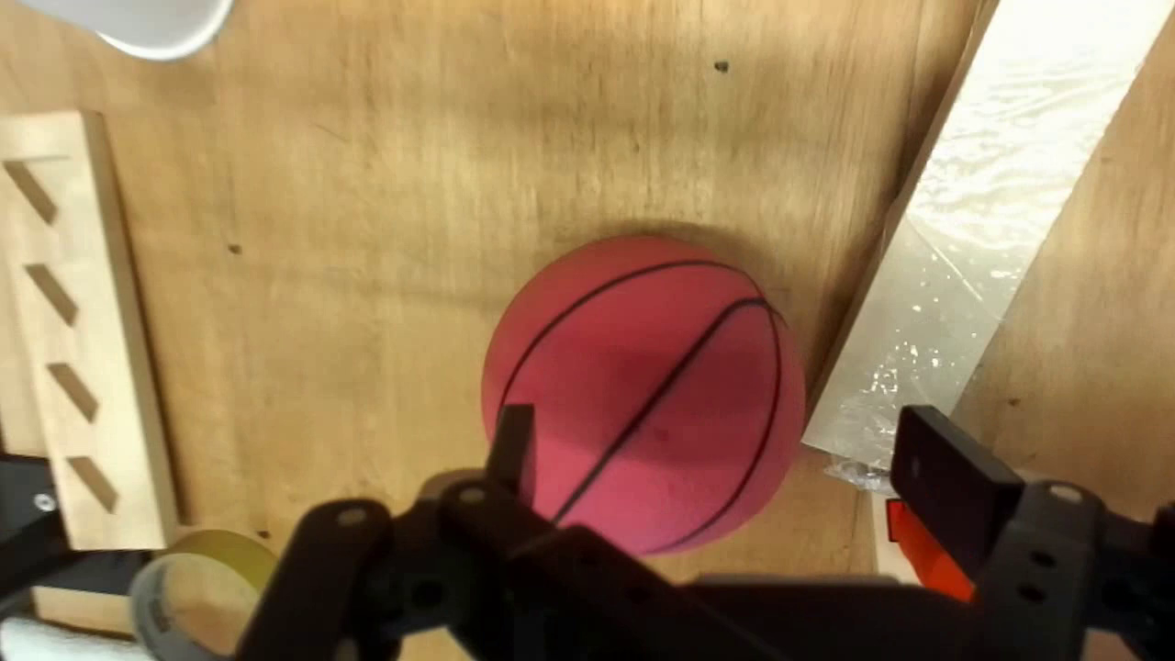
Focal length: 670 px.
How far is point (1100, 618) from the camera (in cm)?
11.3
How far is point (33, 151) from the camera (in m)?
0.315
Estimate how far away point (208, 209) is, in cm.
32.5
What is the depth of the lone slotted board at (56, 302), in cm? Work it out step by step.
Real size ~ 21.7 cm
Endpoints: (20, 114), (104, 550)
Apparent size = sqrt((104 - 20)**2 + (550 - 114)**2) = 444 px
Distance from the camera = focal length * real size / apparent size = 670 * 21.7 / 444 = 32.7 cm
